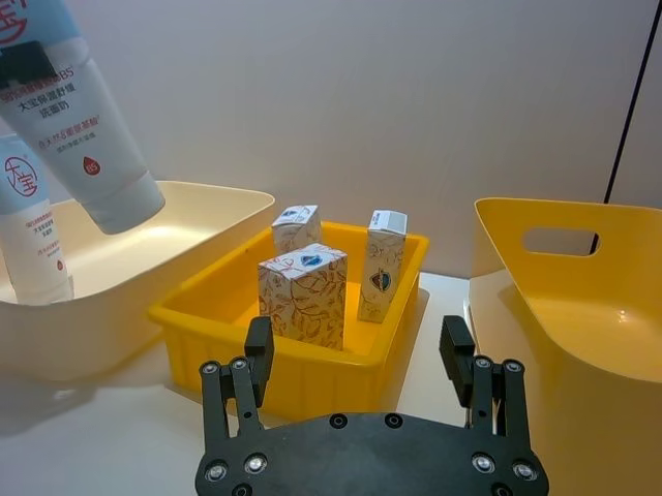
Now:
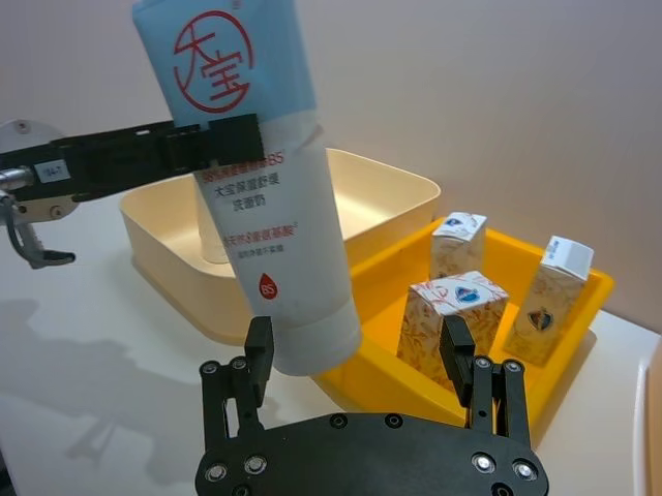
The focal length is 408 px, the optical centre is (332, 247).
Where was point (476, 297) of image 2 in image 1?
[319, 260]
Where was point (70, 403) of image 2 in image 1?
out of view
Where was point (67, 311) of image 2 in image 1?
out of view
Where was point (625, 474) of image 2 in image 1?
hidden
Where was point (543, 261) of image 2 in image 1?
[370, 228]
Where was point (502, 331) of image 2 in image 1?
[354, 305]
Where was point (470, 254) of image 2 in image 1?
[309, 237]
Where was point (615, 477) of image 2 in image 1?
hidden
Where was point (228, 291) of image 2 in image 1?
[58, 321]
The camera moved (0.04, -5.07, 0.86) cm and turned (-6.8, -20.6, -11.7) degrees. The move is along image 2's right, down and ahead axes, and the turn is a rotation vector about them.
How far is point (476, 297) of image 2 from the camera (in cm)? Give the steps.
Match in image 1: (319, 260)
Lens distortion: small
Corrected for the turn = (319, 260) rotated by (6.8, 20.6, 11.7) degrees = (473, 223)
Disparity in y = 223 - 297 = -74 px
Pixels from centre = 223 - 247 = -24 px
Depth = (focal length × move down - pixels from centre × move ahead) / disparity = (408 × (-5.07) - (-24) × 0.86) / (-74) = (-2068.56 - (-20.64)) / (-74) = -2047.92 / (-74) = 27.7 cm
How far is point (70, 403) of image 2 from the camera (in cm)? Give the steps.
Match in image 1: out of view, so can't triangulate
Estimated depth ≈ 30.9 cm
